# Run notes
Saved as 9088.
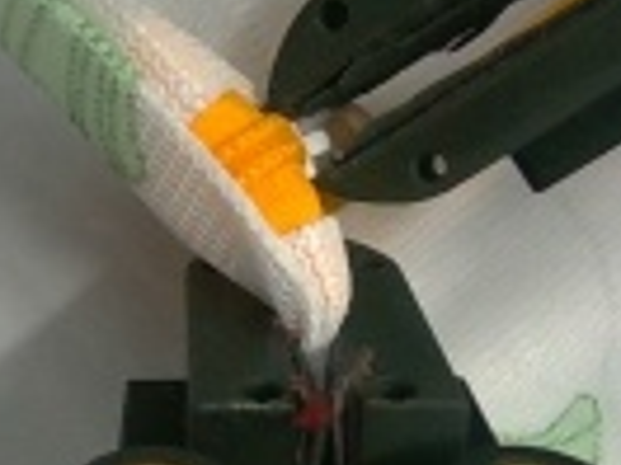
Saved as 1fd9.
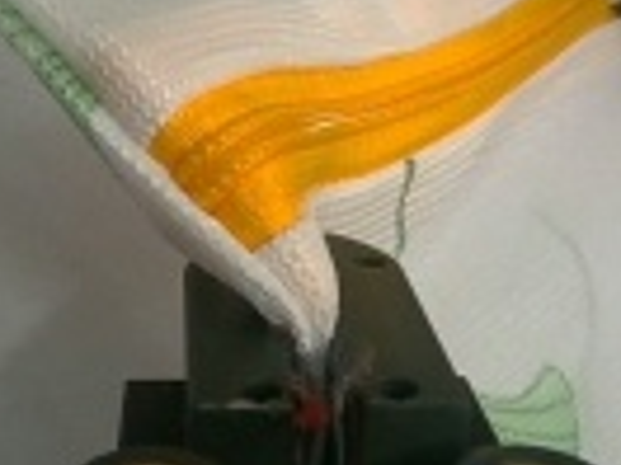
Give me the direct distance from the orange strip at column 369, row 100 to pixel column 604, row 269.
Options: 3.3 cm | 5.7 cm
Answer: 5.7 cm
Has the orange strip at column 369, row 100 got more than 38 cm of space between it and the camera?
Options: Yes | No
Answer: No
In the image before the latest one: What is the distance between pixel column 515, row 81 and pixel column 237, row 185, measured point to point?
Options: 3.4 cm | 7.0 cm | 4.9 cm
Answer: 4.9 cm
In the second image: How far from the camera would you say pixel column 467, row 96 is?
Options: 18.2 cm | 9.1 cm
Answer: 18.2 cm
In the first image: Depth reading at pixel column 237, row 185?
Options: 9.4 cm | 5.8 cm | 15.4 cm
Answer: 9.4 cm
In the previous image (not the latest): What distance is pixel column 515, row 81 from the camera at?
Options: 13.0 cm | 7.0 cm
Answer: 13.0 cm
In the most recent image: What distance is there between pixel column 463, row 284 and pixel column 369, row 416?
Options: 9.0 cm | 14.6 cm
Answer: 9.0 cm
